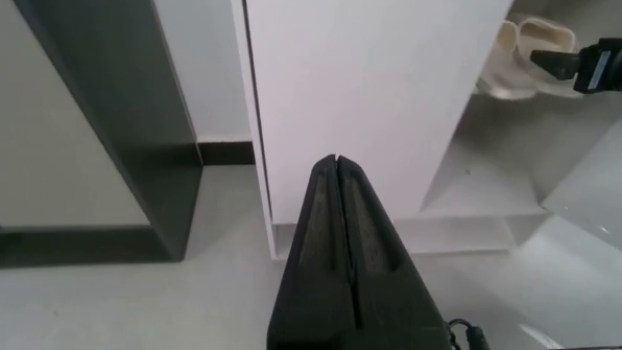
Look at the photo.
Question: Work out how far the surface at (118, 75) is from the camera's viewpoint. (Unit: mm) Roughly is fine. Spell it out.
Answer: Four hundred thirty-three millimetres

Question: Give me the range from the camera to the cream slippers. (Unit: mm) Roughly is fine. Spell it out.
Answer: Four hundred sixty-eight millimetres

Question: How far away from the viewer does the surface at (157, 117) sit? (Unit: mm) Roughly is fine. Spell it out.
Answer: Five hundred forty-eight millimetres

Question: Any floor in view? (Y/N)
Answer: Y

